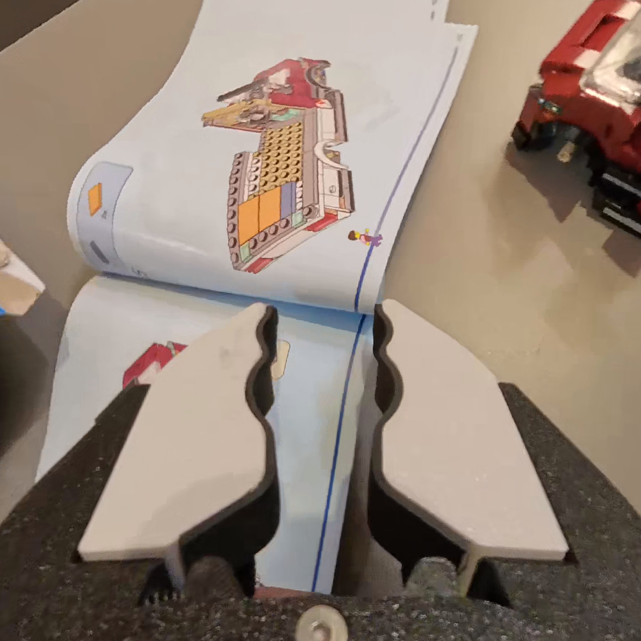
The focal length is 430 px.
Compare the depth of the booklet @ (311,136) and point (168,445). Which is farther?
booklet @ (311,136)

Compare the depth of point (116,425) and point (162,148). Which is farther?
point (162,148)

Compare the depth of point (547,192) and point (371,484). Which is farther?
point (547,192)

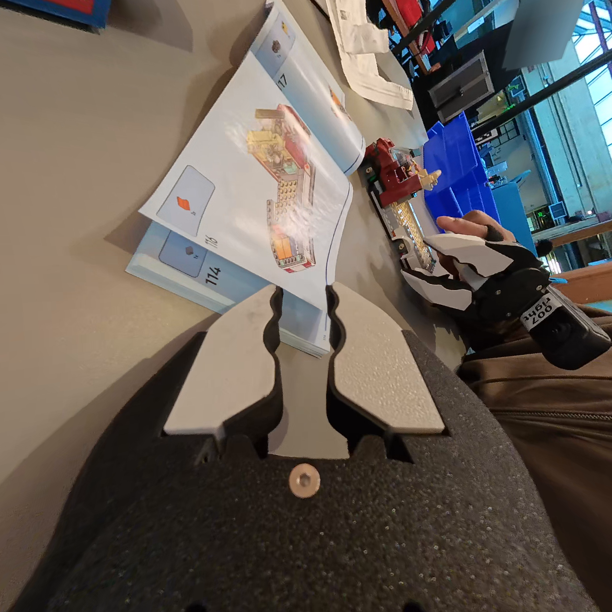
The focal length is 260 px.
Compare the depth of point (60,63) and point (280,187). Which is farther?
point (280,187)

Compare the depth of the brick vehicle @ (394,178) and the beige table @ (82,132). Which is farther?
brick vehicle

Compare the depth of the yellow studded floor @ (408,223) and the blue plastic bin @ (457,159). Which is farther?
blue plastic bin

